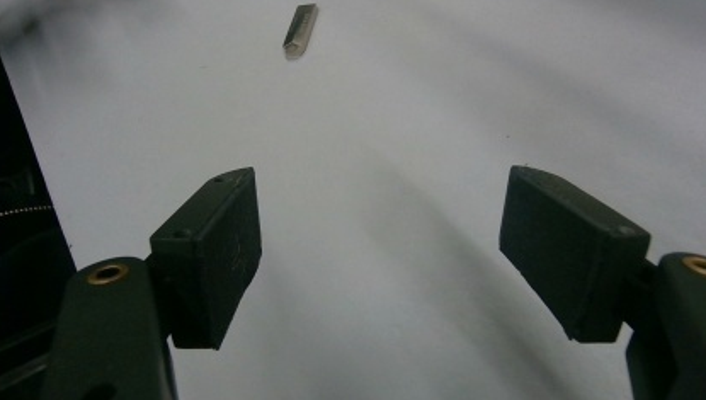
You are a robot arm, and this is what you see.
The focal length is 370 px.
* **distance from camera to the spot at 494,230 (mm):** 134
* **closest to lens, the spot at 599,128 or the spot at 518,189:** spot at 518,189
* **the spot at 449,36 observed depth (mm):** 180
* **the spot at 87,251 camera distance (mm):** 190
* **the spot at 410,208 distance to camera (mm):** 148
